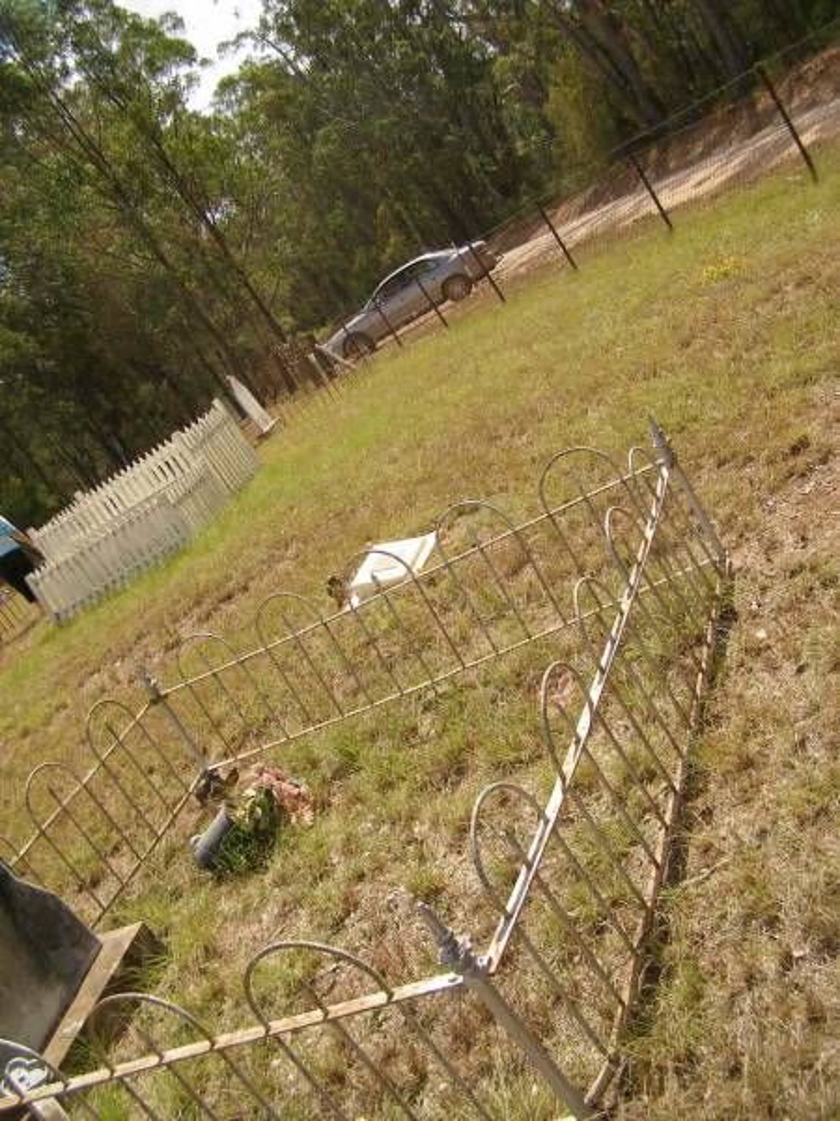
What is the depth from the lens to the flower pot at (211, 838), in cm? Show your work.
Edge pixels: (224, 806), (198, 868)
Actual size across the view ≈ 32.7 cm
Apparent size = √((224 - 198)² + (868 - 806)²) = 67 px
Focal length ≈ 990 px
Depth = focal length × actual size / apparent size = 990 × 32.7 / 67 = 483.2 cm
